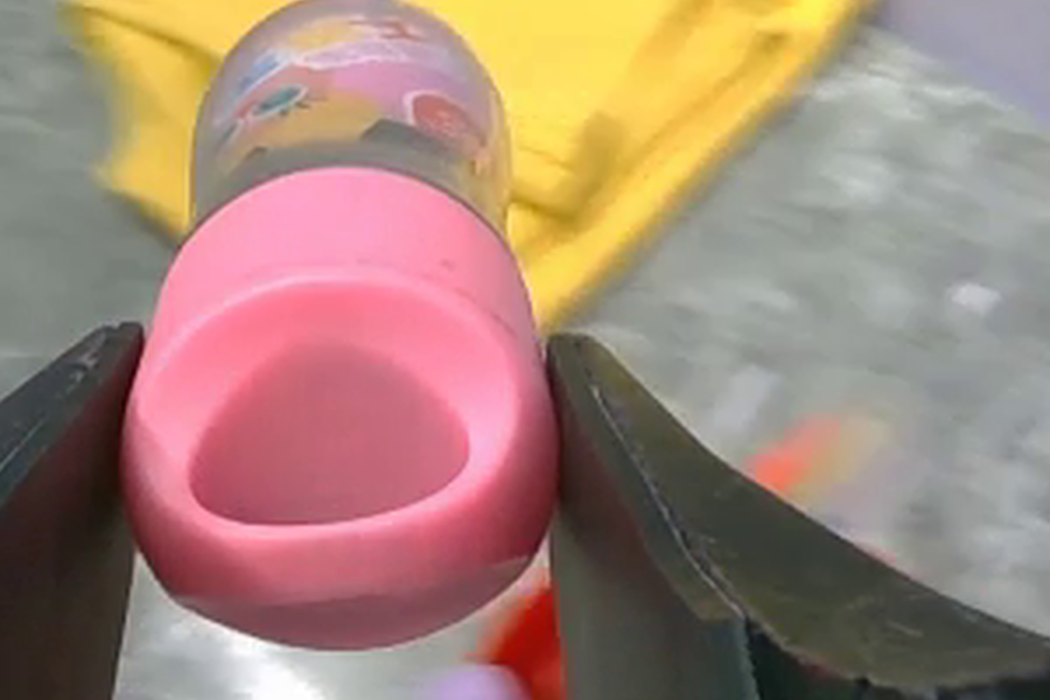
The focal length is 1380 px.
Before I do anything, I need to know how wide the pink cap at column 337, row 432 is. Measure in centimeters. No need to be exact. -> 4
